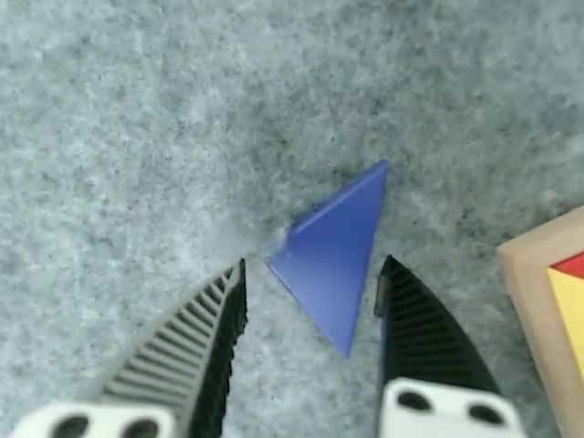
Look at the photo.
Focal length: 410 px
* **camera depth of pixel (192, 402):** 7.7 cm
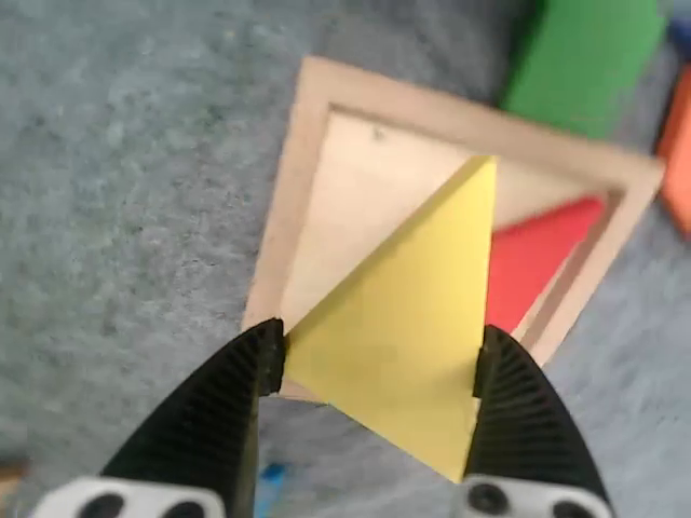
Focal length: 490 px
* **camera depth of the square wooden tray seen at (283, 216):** 15.0 cm
